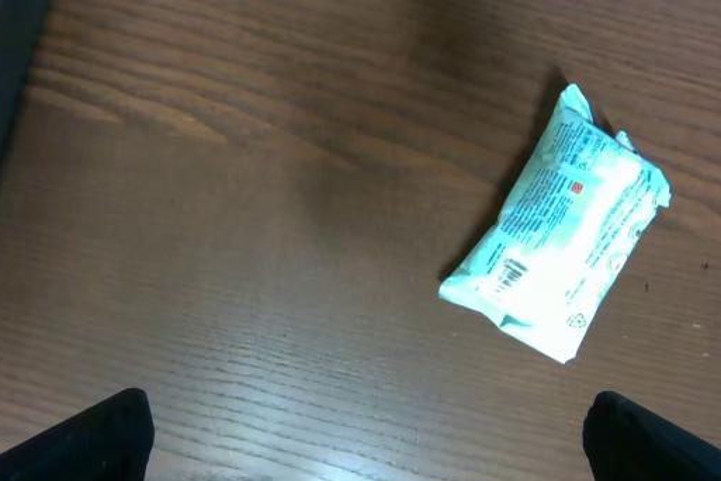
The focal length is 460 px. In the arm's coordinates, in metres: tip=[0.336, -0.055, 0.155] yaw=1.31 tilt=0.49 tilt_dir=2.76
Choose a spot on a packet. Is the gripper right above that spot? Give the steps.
Packet: at (536, 274)
Spot straight below the gripper: (346, 322)
Offset right in the picture ≈ 0.098 m
Offset up in the picture ≈ 0.028 m
Picture right, in the arm's axes = (cos(yaw), sin(yaw)) = (cos(1.31), sin(1.31)) = (0.258, 0.966)
Picture up, in the arm's axes = (-sin(yaw), cos(yaw)) = (-0.966, 0.258)
Move = offset right × picture right + offset up × picture up = 0.098 × (0.258, 0.966) + 0.028 × (-0.966, 0.258) = (-0.002, 0.102) m
Target = tip + move = (0.336, -0.055) + (-0.002, 0.102) = (0.334, 0.047) m
Length of the move = √((-0.002)² + 0.102²) = 0.102 m
Lined up (within 0.02 m)? 0.102 ≥ 0.02, so no
